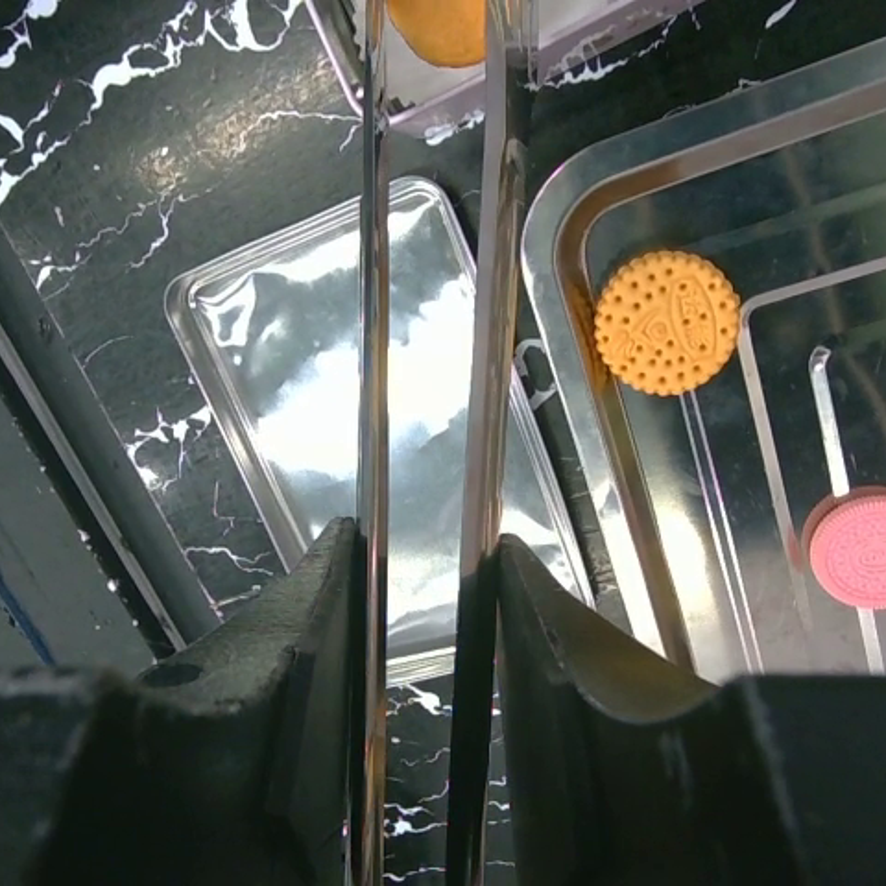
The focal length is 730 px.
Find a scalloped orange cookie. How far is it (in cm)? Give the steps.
Location: (667, 312)
Endpoints: (595, 323), (739, 323)
Apparent size = 739 - 595 = 144 px
Real size ≈ 4.7 cm
Distance = focal length × real size / apparent size = 730 × 4.7 / 144 = 23.8 cm
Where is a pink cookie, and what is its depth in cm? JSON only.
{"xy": [877, 549], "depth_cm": 26.0}
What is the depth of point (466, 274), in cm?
26.2
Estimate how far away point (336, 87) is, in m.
0.251
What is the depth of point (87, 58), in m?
0.263
